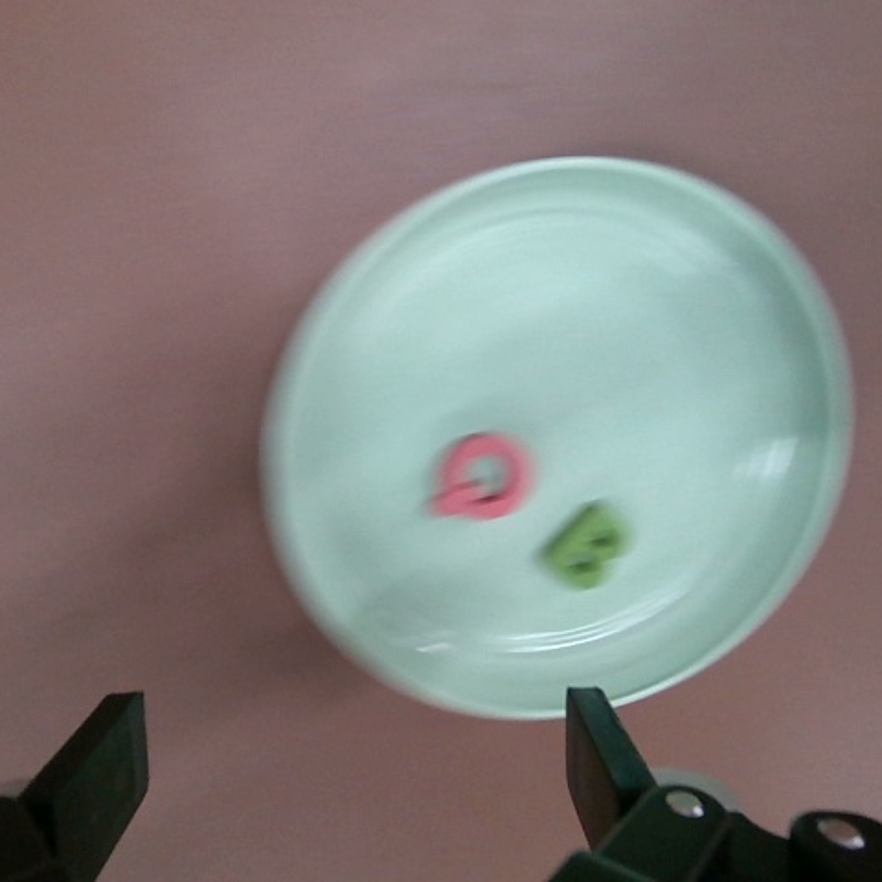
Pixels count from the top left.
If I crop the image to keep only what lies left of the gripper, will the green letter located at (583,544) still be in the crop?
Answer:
no
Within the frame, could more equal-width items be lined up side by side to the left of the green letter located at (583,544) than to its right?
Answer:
yes
